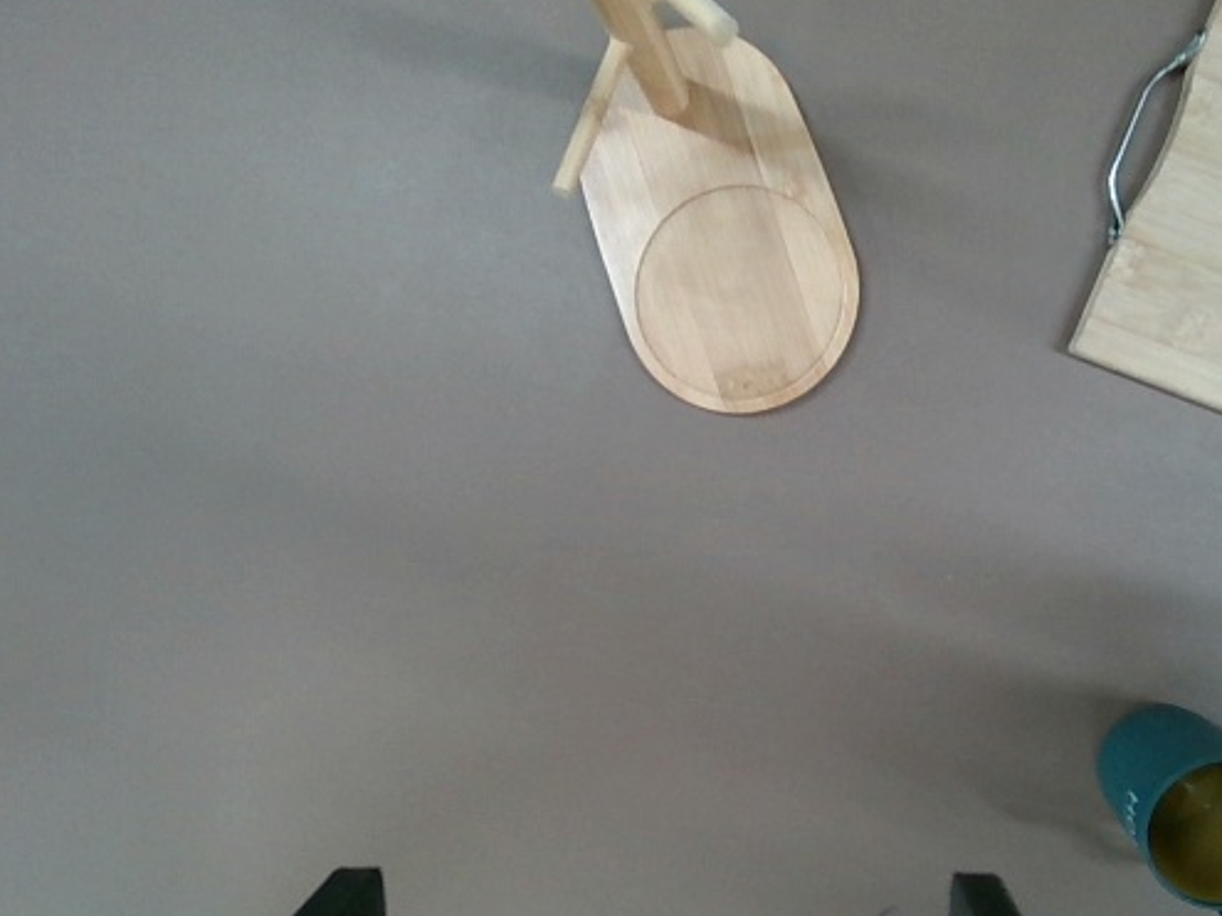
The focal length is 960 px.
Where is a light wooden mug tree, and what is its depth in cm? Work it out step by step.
Location: (694, 161)
Edges: (593, 223), (804, 126)
Size in the image = √((804 − 593)² + (223 − 126)²) = 232 px
Actual size ≈ 13.1 cm
Depth = focal length × actual size / size in the image = 960 × 13.1 / 232 = 54.2 cm
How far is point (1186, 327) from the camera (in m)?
0.521
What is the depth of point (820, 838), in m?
0.602
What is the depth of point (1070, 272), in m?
0.539
